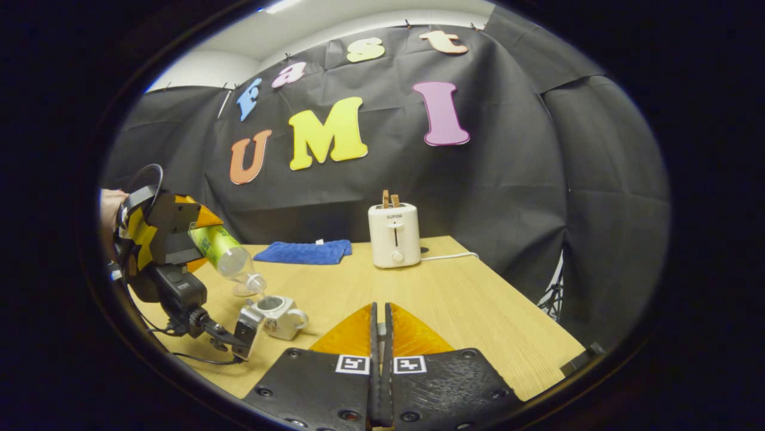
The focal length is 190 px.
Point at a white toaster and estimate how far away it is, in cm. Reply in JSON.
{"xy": [394, 225], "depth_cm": 45.7}
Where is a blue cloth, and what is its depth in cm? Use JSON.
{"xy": [282, 252], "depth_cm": 61.2}
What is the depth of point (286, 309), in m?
0.20
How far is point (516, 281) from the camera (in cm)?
56.5
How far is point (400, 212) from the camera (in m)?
0.46
